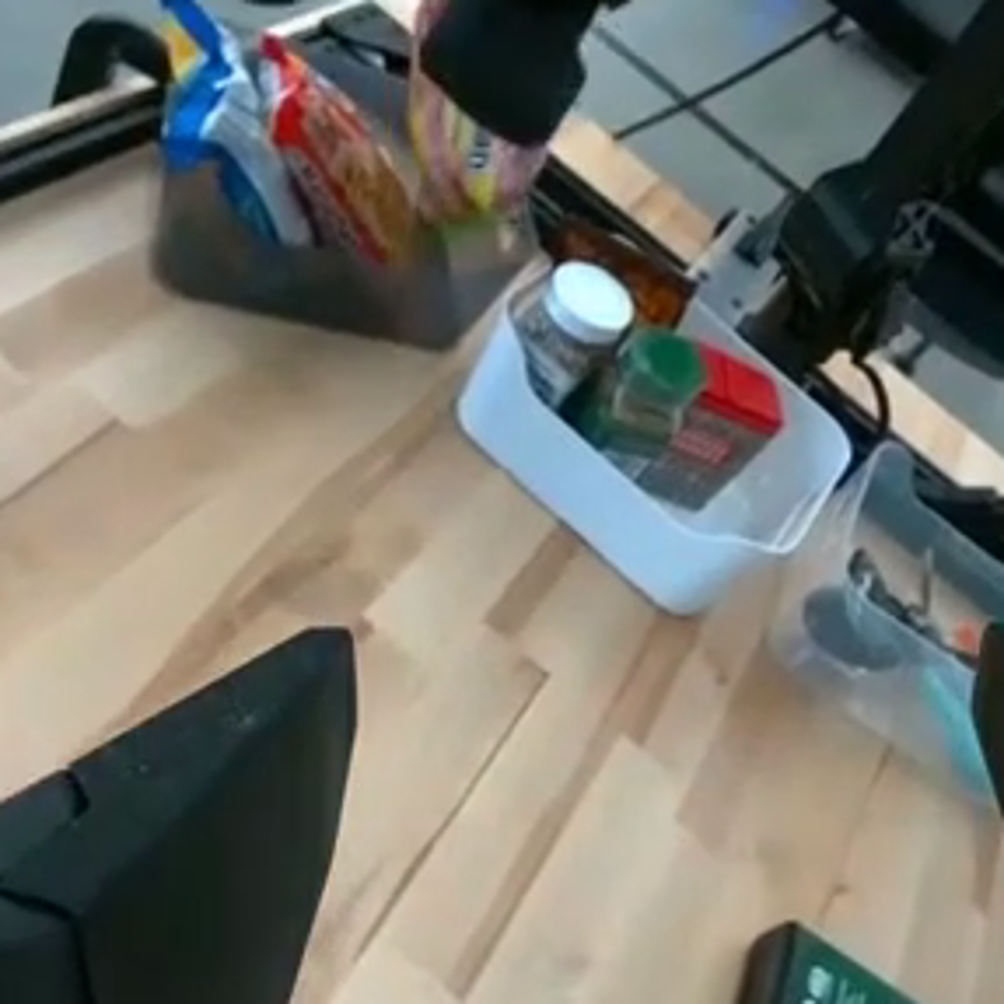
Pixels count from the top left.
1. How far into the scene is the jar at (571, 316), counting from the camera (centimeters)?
I'd estimate 55.3 centimeters.
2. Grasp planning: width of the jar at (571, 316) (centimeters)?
My estimate is 6.4 centimeters.
